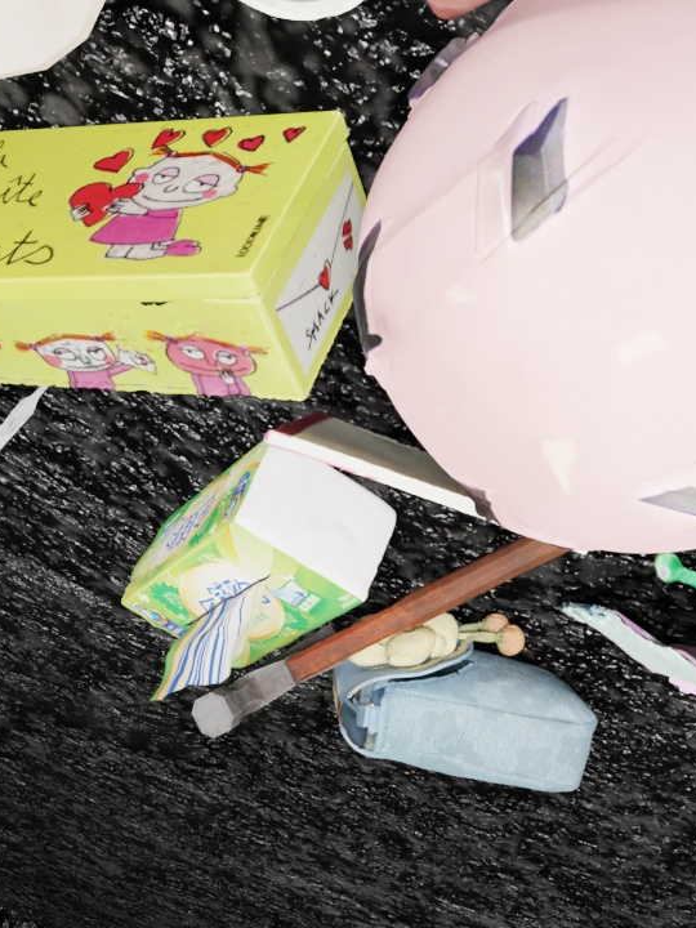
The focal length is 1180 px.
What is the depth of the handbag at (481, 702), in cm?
84.8
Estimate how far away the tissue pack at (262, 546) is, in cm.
79.3
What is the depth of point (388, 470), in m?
0.61
